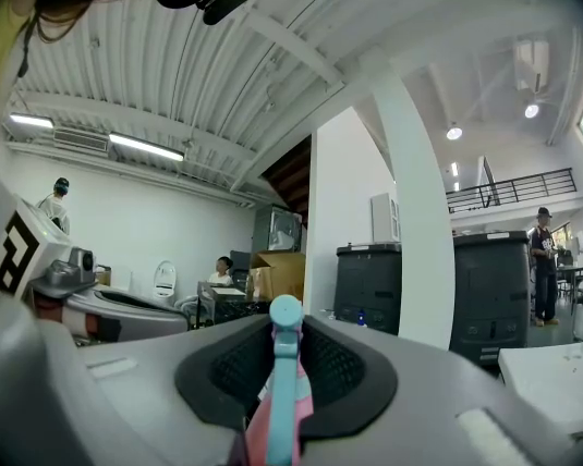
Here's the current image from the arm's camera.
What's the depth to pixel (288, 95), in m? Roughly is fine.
Approximately 1.45m
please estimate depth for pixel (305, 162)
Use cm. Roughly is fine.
Approximately 229cm
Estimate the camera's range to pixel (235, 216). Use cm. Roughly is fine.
Approximately 367cm
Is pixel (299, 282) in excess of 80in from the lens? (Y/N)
N
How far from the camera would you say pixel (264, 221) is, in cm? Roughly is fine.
Approximately 225cm
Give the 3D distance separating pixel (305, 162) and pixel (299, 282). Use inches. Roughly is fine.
Approximately 67in
